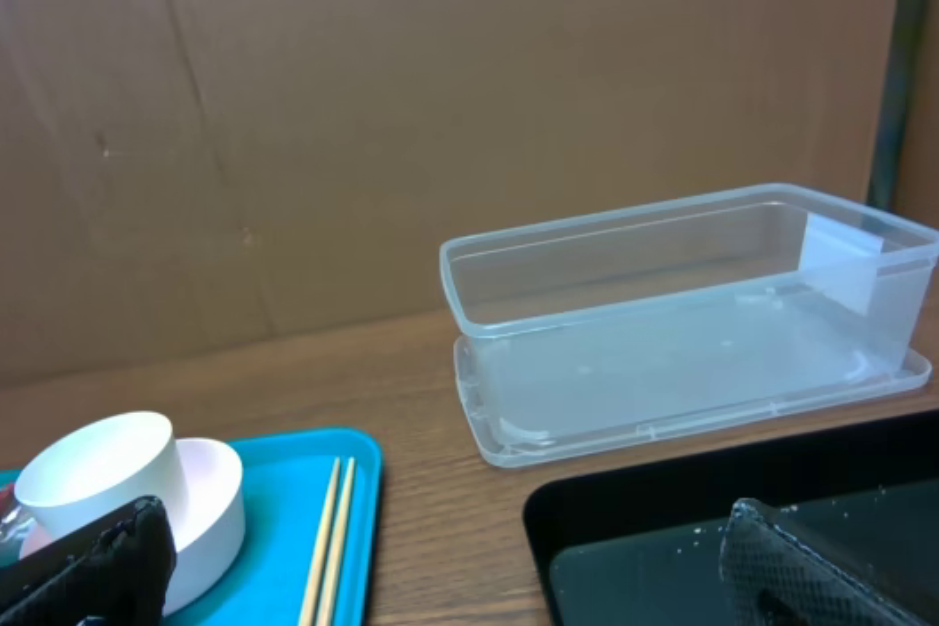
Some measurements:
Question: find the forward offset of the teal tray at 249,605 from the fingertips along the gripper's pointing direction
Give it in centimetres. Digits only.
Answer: 14.8

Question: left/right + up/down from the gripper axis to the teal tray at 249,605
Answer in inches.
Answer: left 4.3, then down 8.0

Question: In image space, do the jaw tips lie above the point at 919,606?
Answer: yes

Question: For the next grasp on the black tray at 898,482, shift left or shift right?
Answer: right

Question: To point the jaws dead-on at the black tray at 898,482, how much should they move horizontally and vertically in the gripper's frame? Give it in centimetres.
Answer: right 25.4, then down 14.7

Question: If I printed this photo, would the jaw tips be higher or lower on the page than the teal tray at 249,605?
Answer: higher

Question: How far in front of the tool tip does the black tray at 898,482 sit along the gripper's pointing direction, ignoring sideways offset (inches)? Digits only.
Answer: 7.3

